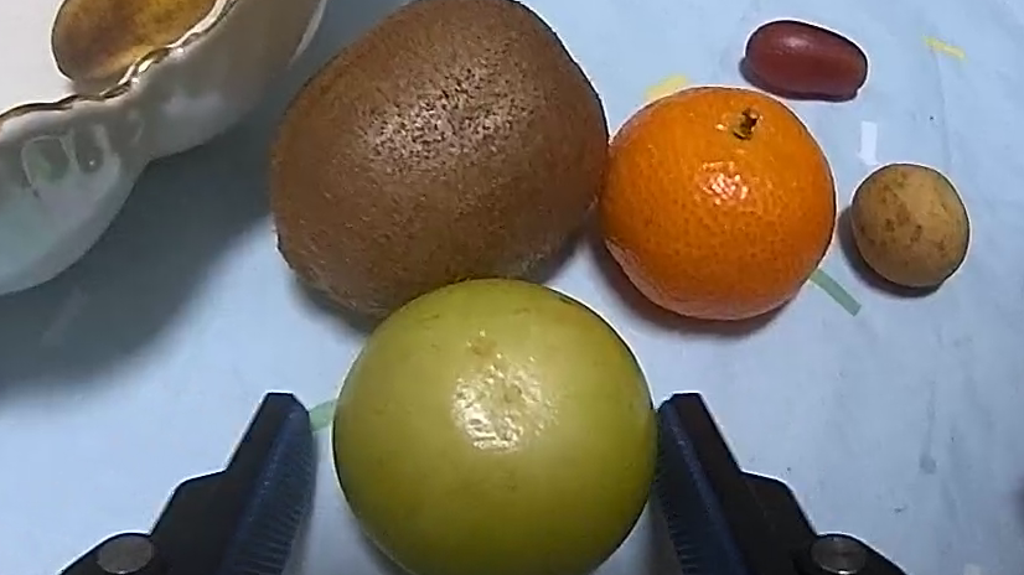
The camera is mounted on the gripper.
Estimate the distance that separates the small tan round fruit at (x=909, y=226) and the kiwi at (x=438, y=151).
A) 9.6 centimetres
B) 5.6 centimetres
A
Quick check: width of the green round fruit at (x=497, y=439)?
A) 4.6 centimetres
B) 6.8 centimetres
A
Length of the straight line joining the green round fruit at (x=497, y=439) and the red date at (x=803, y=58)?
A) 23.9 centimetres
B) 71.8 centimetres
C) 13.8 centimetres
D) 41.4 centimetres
C
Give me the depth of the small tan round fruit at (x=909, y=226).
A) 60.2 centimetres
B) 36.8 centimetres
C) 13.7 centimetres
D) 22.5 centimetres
C
